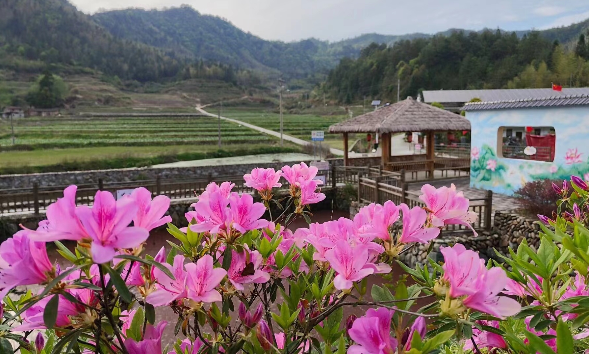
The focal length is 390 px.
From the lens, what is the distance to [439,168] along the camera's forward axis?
1097 centimetres

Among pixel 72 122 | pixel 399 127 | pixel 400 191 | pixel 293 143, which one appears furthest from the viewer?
pixel 72 122

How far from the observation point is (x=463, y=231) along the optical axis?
21.1 feet

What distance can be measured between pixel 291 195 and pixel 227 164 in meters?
13.3

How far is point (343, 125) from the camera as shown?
1184 cm

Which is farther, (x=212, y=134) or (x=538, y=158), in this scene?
(x=212, y=134)

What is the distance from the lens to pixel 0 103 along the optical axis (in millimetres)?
41125

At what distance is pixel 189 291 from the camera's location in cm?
73

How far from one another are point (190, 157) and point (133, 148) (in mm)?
4871

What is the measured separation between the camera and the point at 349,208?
1027 cm

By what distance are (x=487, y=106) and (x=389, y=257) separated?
931 centimetres

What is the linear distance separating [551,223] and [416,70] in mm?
59479

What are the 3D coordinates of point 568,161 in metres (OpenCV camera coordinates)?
(5.22, -0.29, 7.44)

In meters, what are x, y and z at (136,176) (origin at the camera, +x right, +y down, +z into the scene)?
(-5.44, -0.03, 13.45)

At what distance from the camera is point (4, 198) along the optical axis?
27.8 ft

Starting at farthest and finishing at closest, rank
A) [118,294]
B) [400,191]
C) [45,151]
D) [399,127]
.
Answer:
1. [45,151]
2. [399,127]
3. [400,191]
4. [118,294]

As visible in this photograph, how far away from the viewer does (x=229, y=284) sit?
88 centimetres

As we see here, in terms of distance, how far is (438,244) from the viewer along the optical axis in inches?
228

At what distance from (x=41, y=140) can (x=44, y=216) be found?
18.9 meters

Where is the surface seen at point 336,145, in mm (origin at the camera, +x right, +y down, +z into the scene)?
(2937, -2234, 27328)

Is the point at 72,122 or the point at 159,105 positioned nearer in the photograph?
the point at 72,122

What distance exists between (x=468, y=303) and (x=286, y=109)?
65.8 metres

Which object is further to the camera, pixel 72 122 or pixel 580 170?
pixel 72 122
